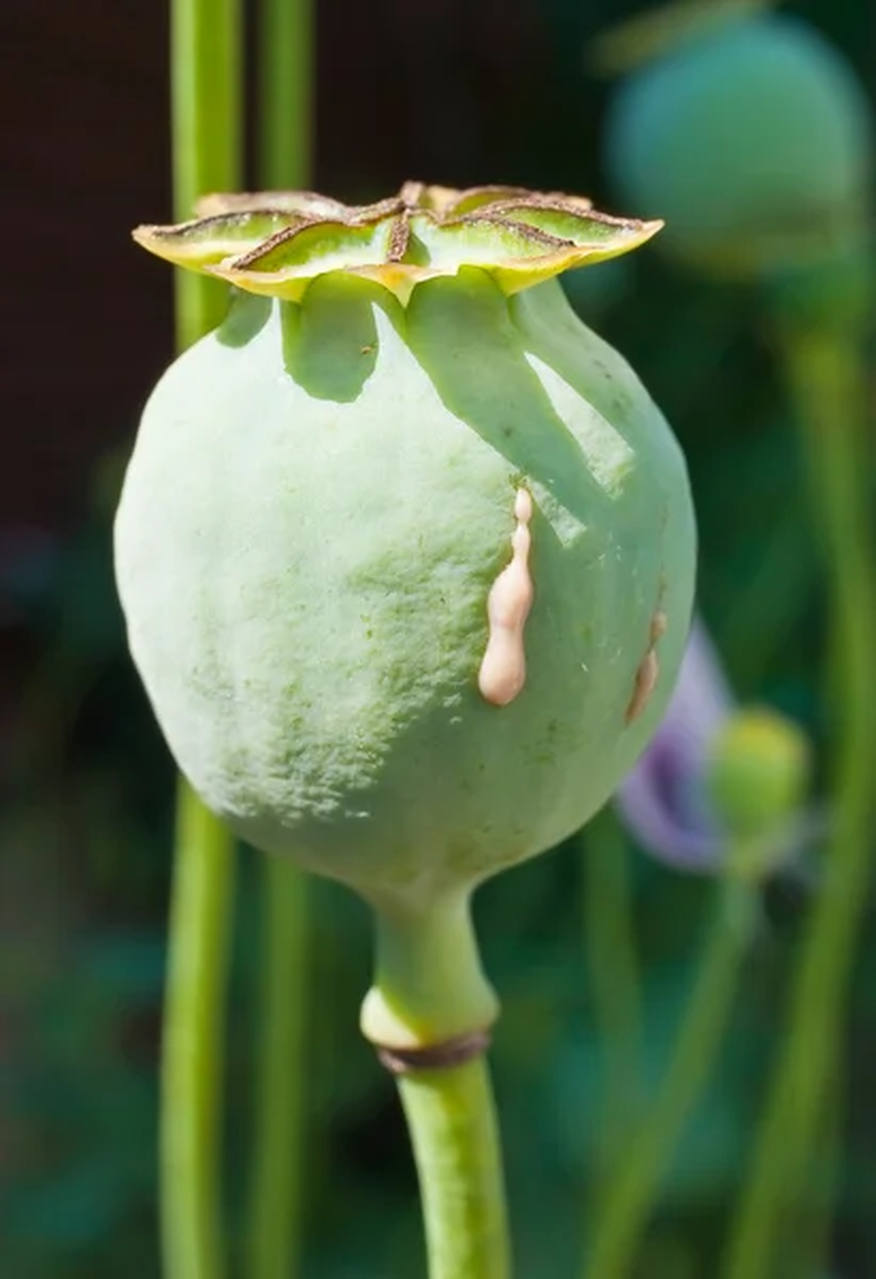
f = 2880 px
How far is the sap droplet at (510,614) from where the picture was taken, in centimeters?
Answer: approx. 20.5 centimetres
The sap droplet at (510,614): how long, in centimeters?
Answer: approx. 1.5 centimetres
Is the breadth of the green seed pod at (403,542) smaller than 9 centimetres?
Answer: yes
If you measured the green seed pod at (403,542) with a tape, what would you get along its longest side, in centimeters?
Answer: approx. 6.1 centimetres
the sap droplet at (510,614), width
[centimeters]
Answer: approx. 0.3 centimetres
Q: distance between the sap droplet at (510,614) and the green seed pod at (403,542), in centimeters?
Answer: approx. 0.9 centimetres
